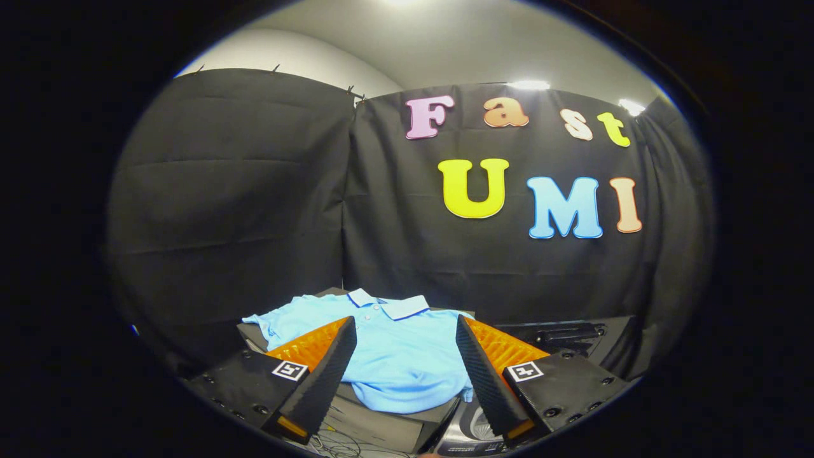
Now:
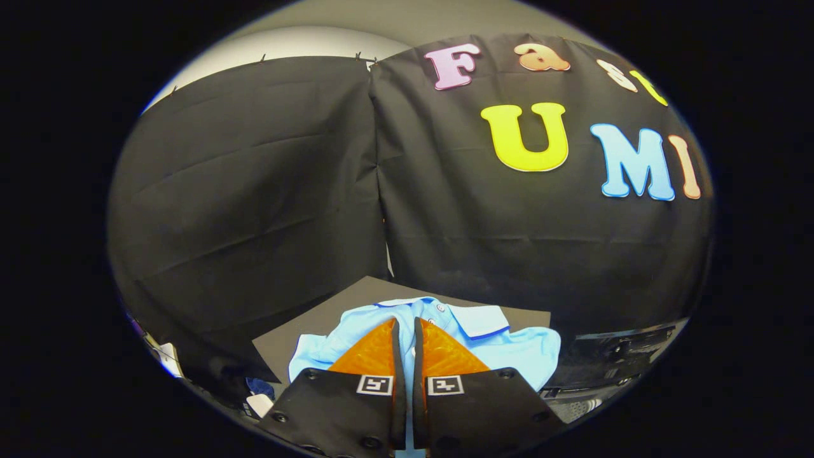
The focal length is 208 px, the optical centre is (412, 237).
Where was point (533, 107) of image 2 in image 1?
[482, 162]
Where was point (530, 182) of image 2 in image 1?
[469, 226]
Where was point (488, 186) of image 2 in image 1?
[434, 228]
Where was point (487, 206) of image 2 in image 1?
[431, 244]
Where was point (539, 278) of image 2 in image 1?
[474, 305]
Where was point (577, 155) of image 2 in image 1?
[511, 205]
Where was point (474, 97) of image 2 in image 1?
[436, 150]
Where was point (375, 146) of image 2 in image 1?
[344, 182]
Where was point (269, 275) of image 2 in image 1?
[236, 283]
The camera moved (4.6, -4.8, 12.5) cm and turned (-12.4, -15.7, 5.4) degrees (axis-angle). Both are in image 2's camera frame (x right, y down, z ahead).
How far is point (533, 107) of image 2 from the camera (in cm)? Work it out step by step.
Same point in image 1: (482, 162)
Lens distortion: too large to triangulate
Depth by eye ≈ 50.6 cm
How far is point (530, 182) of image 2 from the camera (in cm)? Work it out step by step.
Same point in image 1: (469, 226)
Lens distortion: too large to triangulate
Depth by eye ≈ 61.7 cm
